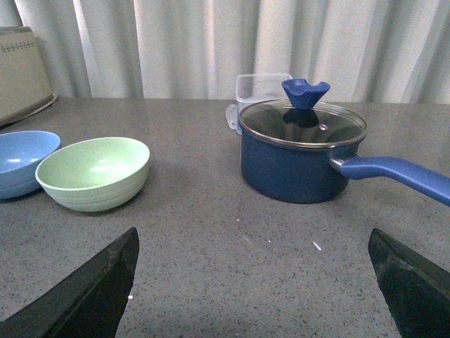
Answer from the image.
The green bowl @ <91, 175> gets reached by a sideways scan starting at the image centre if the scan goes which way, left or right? left
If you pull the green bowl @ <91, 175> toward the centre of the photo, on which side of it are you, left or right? right
